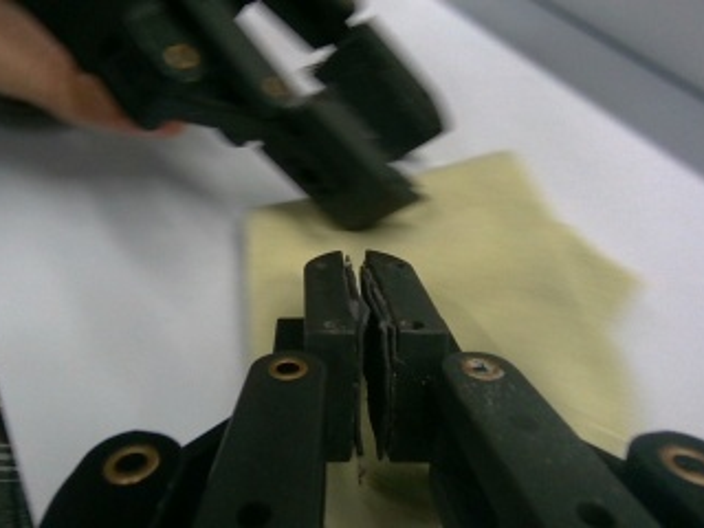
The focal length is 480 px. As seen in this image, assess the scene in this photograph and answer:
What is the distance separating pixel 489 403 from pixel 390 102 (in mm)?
99

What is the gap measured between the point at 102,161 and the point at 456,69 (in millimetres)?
134

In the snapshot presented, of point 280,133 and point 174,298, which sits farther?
point 174,298

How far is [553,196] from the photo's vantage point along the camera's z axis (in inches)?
6.04

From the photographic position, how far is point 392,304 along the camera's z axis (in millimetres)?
80

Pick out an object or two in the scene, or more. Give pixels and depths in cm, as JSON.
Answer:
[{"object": "cloth", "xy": [529, 273], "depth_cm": 13.3}]

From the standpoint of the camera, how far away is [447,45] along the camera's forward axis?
0.622 ft

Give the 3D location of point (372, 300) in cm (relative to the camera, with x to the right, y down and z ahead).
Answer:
(0.4, 0.6, 8.6)

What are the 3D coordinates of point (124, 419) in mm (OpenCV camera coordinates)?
(-60, 41, 121)

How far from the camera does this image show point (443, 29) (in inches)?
7.64

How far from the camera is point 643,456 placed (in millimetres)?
58

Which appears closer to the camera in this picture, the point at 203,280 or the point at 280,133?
the point at 280,133

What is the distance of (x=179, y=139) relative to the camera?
16.7 cm

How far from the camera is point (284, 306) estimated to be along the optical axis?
11.6 cm

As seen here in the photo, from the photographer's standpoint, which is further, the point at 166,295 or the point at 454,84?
the point at 454,84

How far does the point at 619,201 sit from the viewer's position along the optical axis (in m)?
0.15

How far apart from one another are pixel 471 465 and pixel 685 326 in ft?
0.34

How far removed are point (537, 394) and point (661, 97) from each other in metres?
0.15
